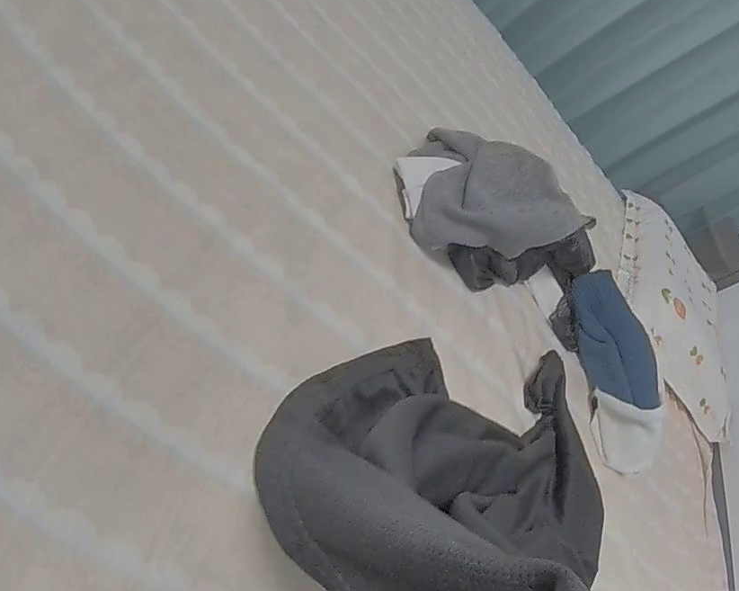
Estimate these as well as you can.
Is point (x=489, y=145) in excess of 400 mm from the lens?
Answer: yep
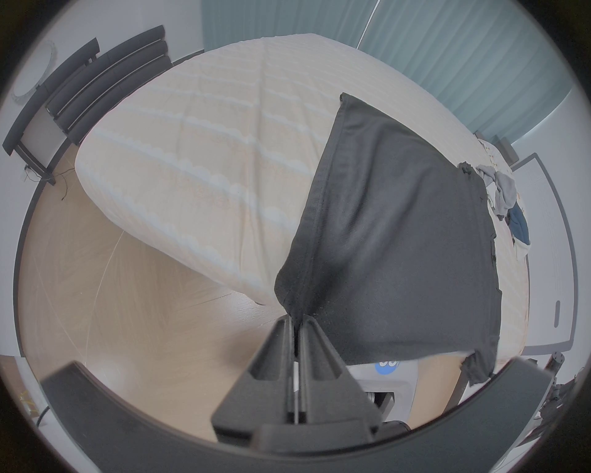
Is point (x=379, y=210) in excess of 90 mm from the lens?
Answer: yep
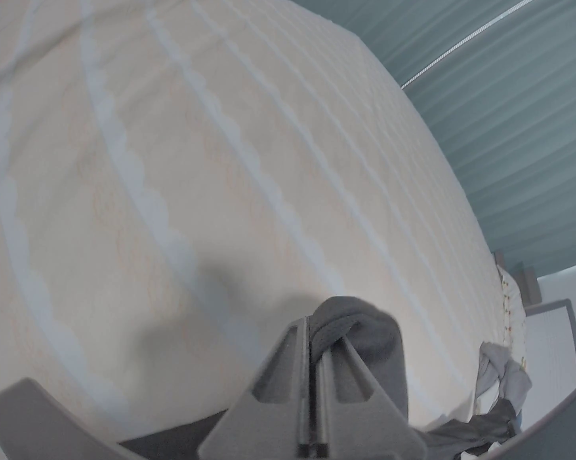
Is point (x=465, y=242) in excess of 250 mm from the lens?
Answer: yep
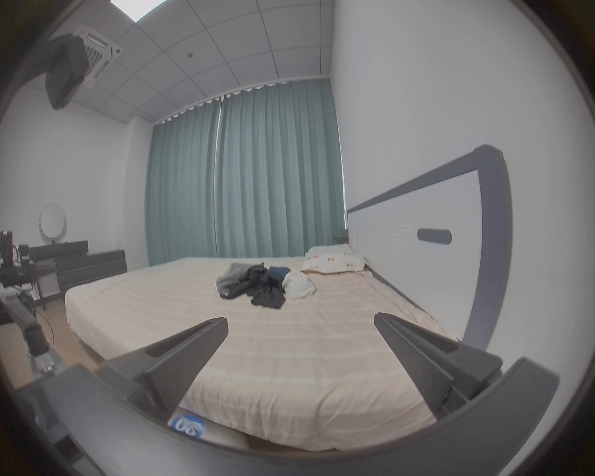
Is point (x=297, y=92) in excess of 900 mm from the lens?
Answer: yep
